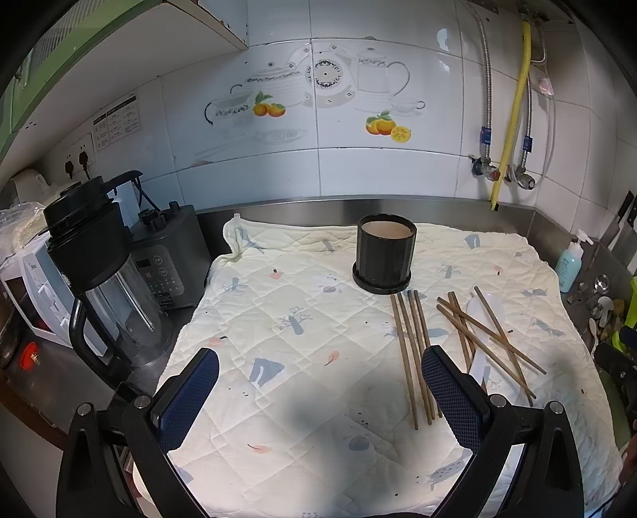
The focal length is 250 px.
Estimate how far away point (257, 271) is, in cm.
49.9
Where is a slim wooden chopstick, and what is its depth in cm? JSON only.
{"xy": [397, 315], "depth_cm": 38.3}
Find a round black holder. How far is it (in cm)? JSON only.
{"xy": [385, 243], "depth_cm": 37.2}
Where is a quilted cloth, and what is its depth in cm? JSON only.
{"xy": [303, 427], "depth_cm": 25.1}
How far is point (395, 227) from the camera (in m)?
0.441
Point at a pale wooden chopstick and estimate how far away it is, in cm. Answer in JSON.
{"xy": [469, 319], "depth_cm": 34.5}
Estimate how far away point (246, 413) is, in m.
0.264
